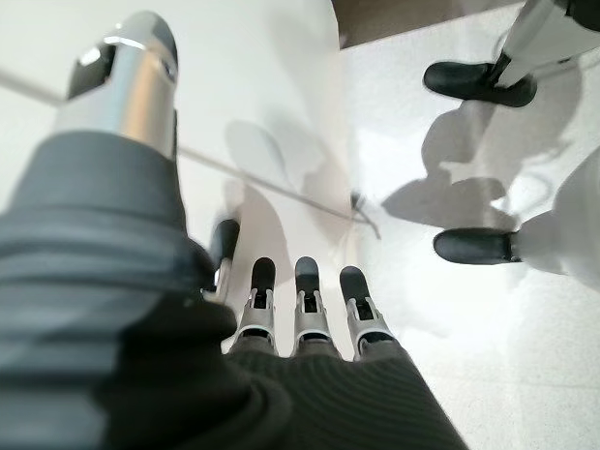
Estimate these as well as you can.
| viewer distance to the spot at pixel <377, 231> | 66 cm |
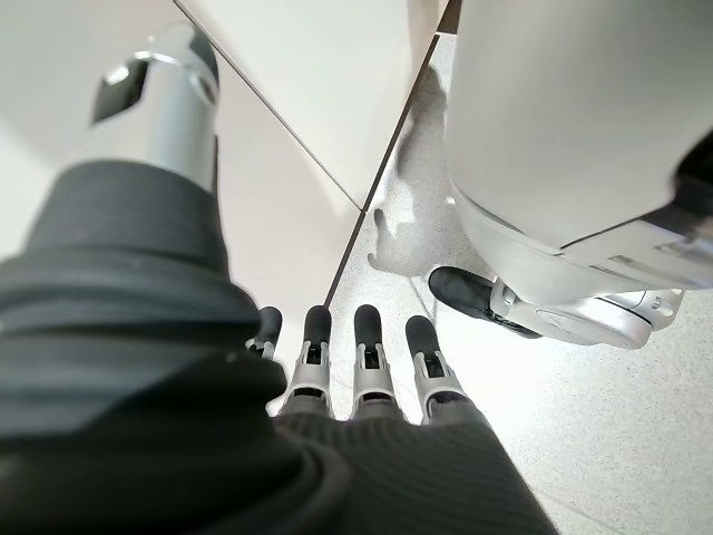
| viewer distance to the spot at pixel <478, 265> | 62 cm |
